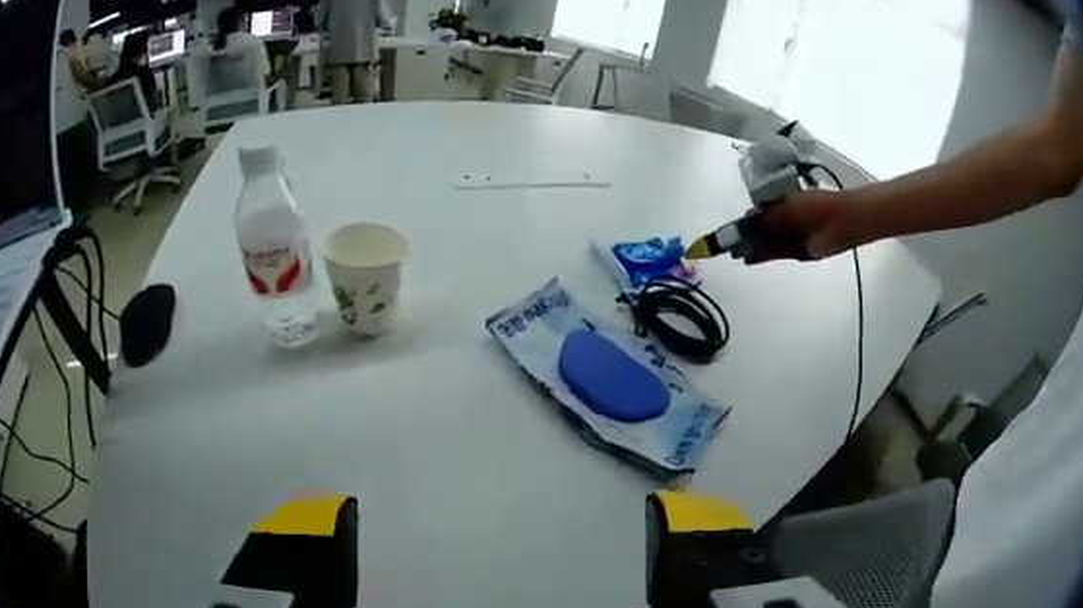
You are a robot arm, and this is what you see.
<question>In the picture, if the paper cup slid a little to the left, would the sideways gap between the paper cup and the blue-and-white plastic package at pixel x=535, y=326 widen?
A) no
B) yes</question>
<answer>B</answer>
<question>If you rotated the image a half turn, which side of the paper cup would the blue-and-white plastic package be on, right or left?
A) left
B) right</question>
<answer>A</answer>
